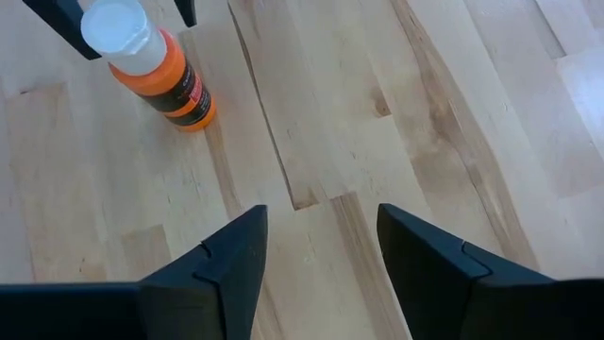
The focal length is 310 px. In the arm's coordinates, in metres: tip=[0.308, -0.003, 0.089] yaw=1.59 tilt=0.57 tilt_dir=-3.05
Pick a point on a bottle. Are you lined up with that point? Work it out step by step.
Bottle: at (149, 66)
Where the gripper would land: (322, 226)
Error right in the picture: about -0.079 m
Error up in the picture: about 0.068 m
Picture right, in the arm's axes = (cos(yaw), sin(yaw)) = (cos(1.59), sin(1.59)) = (-0.019, 1.000)
Picture up, in the arm's axes = (-sin(yaw), cos(yaw)) = (-1.000, -0.019)
Move = error right * picture right + error up * picture up = -0.079 * (-0.019, 1.000) + 0.068 * (-1.000, -0.019) = (-0.066, -0.080) m
Goal = tip + move = (0.308, -0.003) + (-0.066, -0.080) = (0.242, -0.083) m
Distance to move = sqrt((-0.066)^2 + (-0.080)^2) = 0.104 m
Lined up (within 0.02 m)? 0.104 >= 0.02, so no
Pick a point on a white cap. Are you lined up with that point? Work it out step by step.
White cap: at (120, 33)
Where the gripper would land: (322, 226)
Error right in the picture: about -0.084 m
Error up in the picture: about 0.074 m
Picture right, in the arm's axes = (cos(yaw), sin(yaw)) = (cos(1.59), sin(1.59)) = (-0.019, 1.000)
Picture up, in the arm's axes = (-sin(yaw), cos(yaw)) = (-1.000, -0.019)
Move = error right * picture right + error up * picture up = -0.084 * (-0.019, 1.000) + 0.074 * (-1.000, -0.019) = (-0.072, -0.085) m
Goal = tip + move = (0.308, -0.003) + (-0.072, -0.085) = (0.236, -0.088) m
Distance to move = sqrt((-0.072)^2 + (-0.085)^2) = 0.111 m
Lined up (within 0.02 m)? 0.111 >= 0.02, so no
